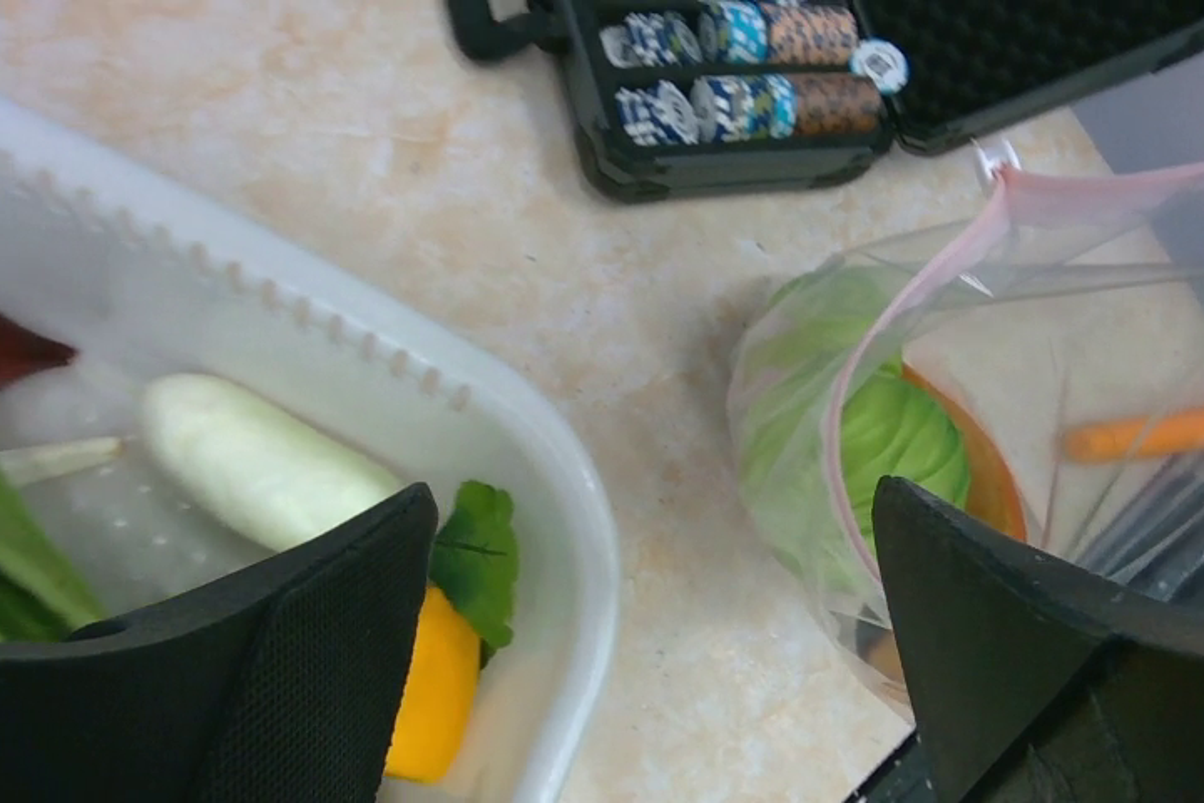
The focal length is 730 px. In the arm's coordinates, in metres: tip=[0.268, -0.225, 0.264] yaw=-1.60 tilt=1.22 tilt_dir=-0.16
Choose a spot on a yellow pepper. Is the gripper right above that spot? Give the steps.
Yellow pepper: pixel (432, 718)
Where the gripper would land: (542, 562)
Error right in the picture ~ -0.033 m
Error up in the picture ~ -0.057 m
Picture right, in the arm's axes = (cos(yaw), sin(yaw)) = (cos(-1.60), sin(-1.60)) = (-0.029, -1.000)
Picture up, in the arm's axes = (-sin(yaw), cos(yaw)) = (1.000, -0.029)
Move = error right * picture right + error up * picture up = -0.033 * (-0.029, -1.000) + (-0.057) * (1.000, -0.029) = (-0.056, 0.035) m
New position = tip + move = (0.268, -0.225) + (-0.056, 0.035) = (0.212, -0.190) m
Length of the move = sqrt((-0.056)**2 + 0.035**2) = 0.066 m
Lined up (within 0.02 m)? 0.066 >= 0.02, so no
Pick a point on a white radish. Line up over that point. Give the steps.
White radish: pixel (260, 469)
Where the gripper would land: (542, 562)
Error right in the picture ~ -0.110 m
Error up in the picture ~ 0.040 m
Picture right, in the arm's axes = (cos(yaw), sin(yaw)) = (cos(-1.60), sin(-1.60)) = (-0.029, -1.000)
Picture up, in the arm's axes = (-sin(yaw), cos(yaw)) = (1.000, -0.029)
Move = error right * picture right + error up * picture up = -0.110 * (-0.029, -1.000) + 0.040 * (1.000, -0.029) = (0.043, 0.109) m
New position = tip + move = (0.268, -0.225) + (0.043, 0.109) = (0.311, -0.116) m
Length of the move = sqrt(0.043**2 + 0.109**2) = 0.117 m
Lined up before moving (within 0.02 m)? 0.117 >= 0.02, so no
